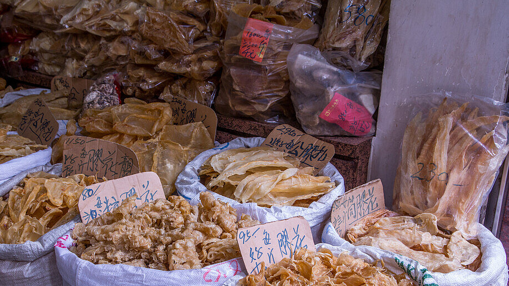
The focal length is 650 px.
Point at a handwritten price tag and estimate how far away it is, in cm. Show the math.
Pixel: (118, 194)
Edges: (78, 206), (160, 181)
Span in pixels = √((160 − 78)² + (206 − 181)²) = 86 px
Physical span ≈ 22.5 cm
Distance from the camera = focal length × physical span / span in pixels = 650 × 22.5 / 86 = 170.1 cm
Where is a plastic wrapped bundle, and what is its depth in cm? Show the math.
Pixel: (261, 68)
Edges: (250, 117), (268, 6)
Span in pixels = √((268 − 250)² + (117 − 6)²) = 112 px
Physical span ≈ 35.4 cm
Distance from the camera = focal length × physical span / span in pixels = 650 × 35.4 / 112 = 205.4 cm
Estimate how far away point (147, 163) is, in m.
2.00
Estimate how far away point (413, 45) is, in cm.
181.7
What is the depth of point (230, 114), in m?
2.24
